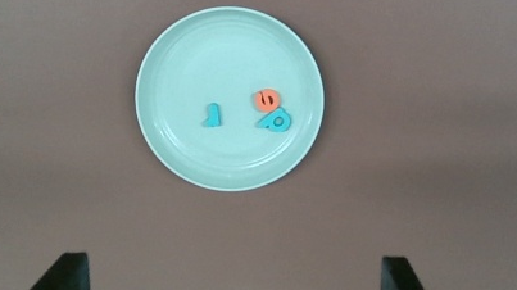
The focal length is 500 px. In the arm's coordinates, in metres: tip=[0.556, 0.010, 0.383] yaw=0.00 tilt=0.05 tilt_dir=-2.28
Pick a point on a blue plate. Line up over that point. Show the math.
Blue plate: at (205, 68)
Going straight down, the gripper lands at: (270, 88)
Error right in the image: about -0.070 m
Error up in the image: about 0.022 m
Image right, in the arm's axes = (cos(yaw), sin(yaw)) = (cos(0.00), sin(0.00)) = (1.000, 0.000)
Image up, in the arm's axes = (-sin(yaw), cos(yaw)) = (0.000, 1.000)
Move = error right * image right + error up * image up = -0.070 * (1.000, 0.000) + 0.022 * (0.000, 1.000) = (-0.070, 0.022) m
Goal = tip + move = (0.556, 0.010) + (-0.070, 0.022) = (0.486, 0.032) m
Distance to move = sqrt((-0.070)^2 + 0.022^2) = 0.073 m
Lined up before moving (within 0.02 m)? 0.073 >= 0.02, so no
